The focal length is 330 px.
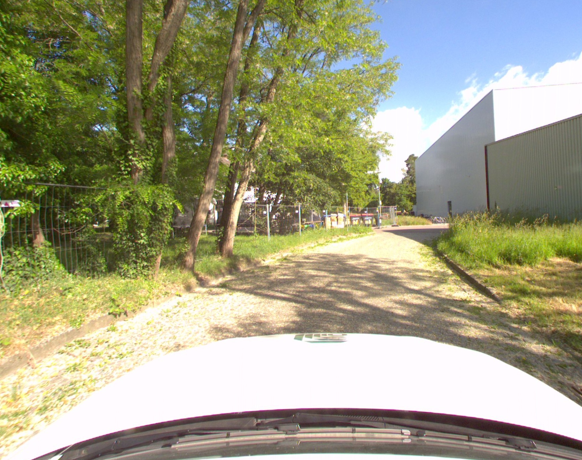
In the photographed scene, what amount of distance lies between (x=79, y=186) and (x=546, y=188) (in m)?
17.6

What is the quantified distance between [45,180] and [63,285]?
5.64 ft

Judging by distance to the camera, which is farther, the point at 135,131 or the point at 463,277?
the point at 463,277

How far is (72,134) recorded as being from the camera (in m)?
7.16

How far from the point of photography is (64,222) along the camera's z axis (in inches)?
250

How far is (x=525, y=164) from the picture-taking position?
51.5ft

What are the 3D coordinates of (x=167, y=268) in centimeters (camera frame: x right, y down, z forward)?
(-276, 85, 775)

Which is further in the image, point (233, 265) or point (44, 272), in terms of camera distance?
point (233, 265)

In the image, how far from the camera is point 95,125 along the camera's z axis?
5.65 m

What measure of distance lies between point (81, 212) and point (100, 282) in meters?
1.38

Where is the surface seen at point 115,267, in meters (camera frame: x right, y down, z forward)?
(-3.28, 0.69, 6.53)

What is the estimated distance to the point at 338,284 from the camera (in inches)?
279

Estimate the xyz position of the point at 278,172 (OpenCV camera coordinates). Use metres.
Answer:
(-0.61, -3.21, 18.47)

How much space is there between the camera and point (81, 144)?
808cm

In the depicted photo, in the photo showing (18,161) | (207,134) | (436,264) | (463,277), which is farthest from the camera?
(436,264)

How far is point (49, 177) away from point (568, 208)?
17038mm

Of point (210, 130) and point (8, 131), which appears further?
point (210, 130)

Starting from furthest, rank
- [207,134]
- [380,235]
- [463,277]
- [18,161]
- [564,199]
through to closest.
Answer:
[380,235] > [564,199] > [207,134] > [463,277] > [18,161]

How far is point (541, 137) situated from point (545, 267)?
1062 centimetres

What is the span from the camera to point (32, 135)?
203 inches

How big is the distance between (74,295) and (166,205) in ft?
6.51

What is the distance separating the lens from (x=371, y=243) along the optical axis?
15671 millimetres

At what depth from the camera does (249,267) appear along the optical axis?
33.9 ft
